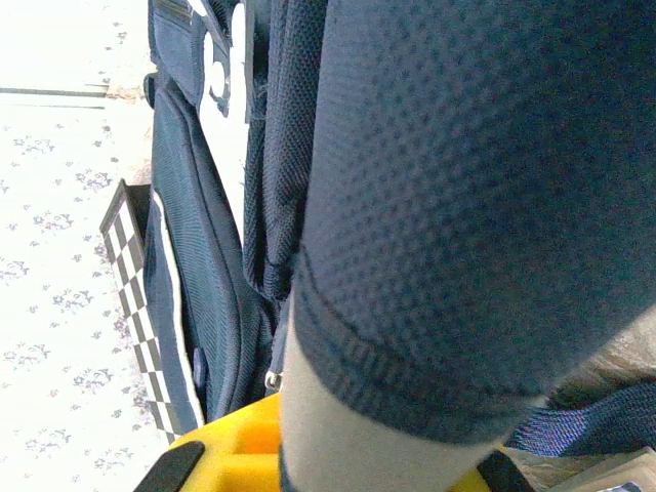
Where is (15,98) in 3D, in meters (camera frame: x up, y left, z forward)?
(0.209, 0.448, 0.565)

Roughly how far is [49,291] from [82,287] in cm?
4.0

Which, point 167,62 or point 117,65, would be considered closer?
point 167,62

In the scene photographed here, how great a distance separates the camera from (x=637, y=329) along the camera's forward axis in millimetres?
141

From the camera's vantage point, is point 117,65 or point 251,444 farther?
point 117,65

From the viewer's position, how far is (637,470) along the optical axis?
0.462 feet

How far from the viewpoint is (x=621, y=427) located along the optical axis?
141 millimetres

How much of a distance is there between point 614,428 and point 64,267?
648 mm

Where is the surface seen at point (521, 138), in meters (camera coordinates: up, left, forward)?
(0.011, -0.020, 0.042)

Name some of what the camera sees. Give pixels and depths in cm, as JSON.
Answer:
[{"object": "backpack", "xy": [451, 205], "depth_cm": 4.5}]

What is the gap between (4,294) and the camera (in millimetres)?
523

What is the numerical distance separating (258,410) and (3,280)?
0.616 m

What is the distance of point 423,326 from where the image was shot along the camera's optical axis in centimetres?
4.9

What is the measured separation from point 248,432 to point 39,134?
69.1 centimetres

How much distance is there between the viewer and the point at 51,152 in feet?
1.936

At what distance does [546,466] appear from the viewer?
0.170m

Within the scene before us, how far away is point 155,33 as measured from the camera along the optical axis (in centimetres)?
25.0
